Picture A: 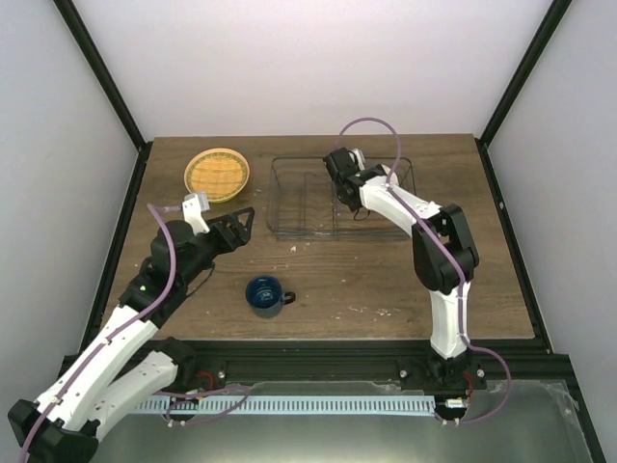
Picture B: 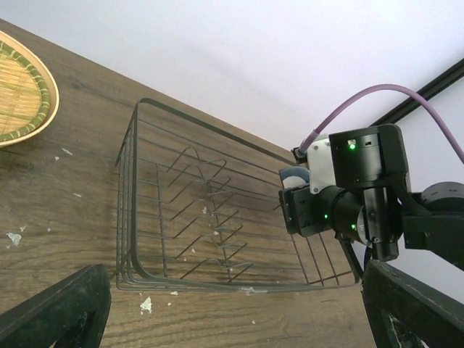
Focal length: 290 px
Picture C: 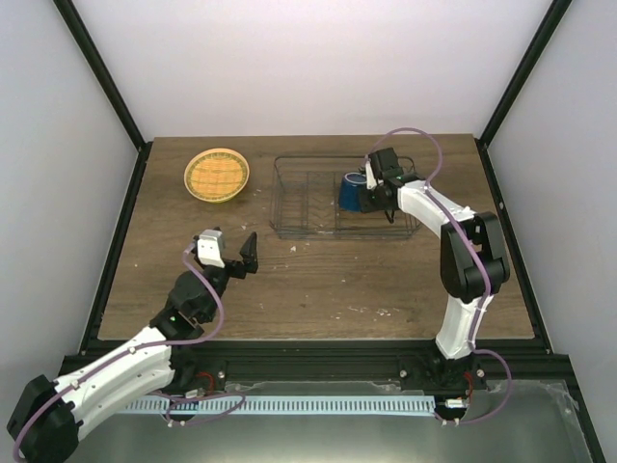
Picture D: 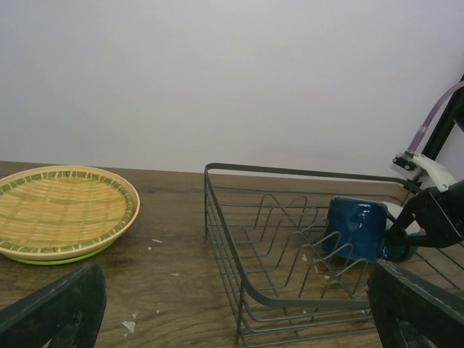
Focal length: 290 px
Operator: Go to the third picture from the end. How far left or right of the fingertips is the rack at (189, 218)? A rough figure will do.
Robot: Something like 3in left.
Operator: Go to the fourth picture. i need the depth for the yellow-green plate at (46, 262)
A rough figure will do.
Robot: I'd say 13in.
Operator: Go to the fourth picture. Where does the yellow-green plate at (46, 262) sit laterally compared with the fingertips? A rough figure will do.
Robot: Something like 9in left.
